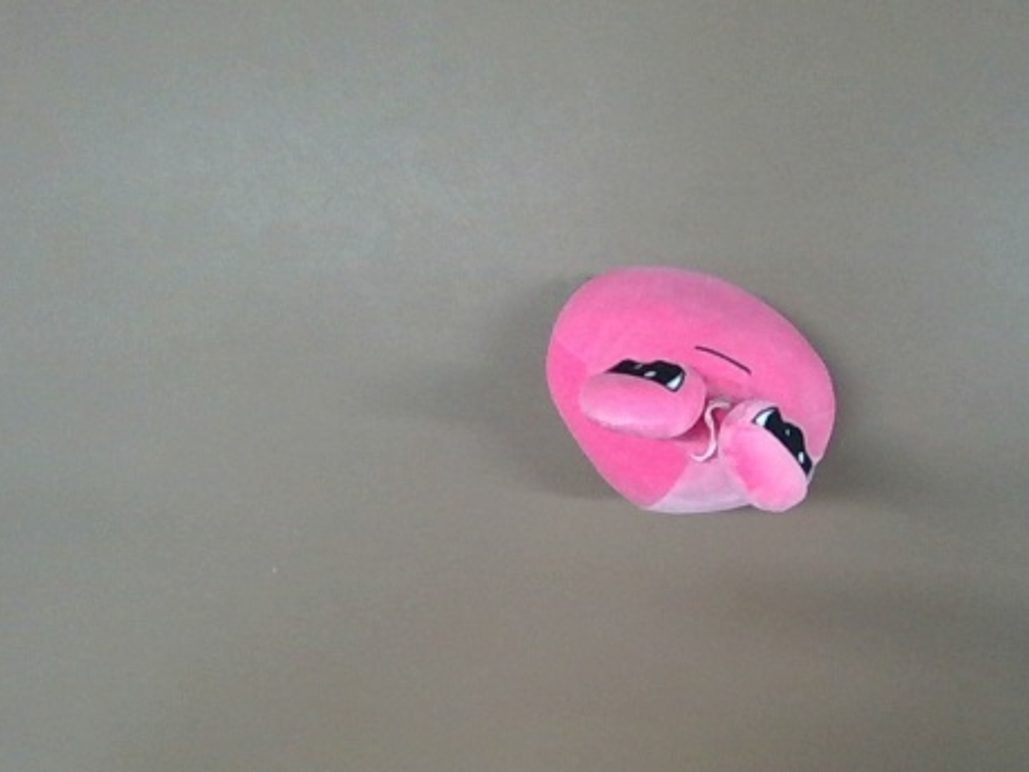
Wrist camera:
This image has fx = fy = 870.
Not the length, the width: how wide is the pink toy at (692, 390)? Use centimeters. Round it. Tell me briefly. Somewhere near 17 cm.
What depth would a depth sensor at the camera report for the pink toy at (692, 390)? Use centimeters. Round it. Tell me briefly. I'd estimate 43 cm.
